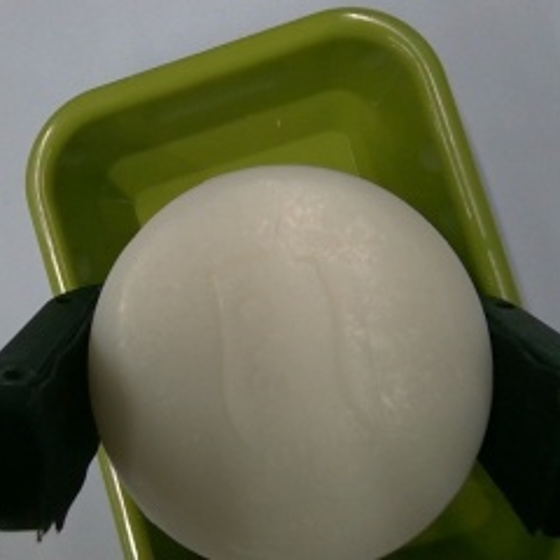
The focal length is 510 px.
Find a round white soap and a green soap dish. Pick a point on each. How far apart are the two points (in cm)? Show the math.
Round white soap: at (290, 346), depth ≈ 7.2 cm
Green soap dish: at (320, 94), depth ≈ 12.0 cm
Difference in the image plane ≈ 5.5 cm
Depth difference = 12.0 - 7.2 = 4.8 cm
Total distance = √(difference in the image plane² + depth difference²) = √(5.5² + 4.8²) = 7.3 cm
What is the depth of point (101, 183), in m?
0.124
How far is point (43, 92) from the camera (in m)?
0.149
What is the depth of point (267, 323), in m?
0.073
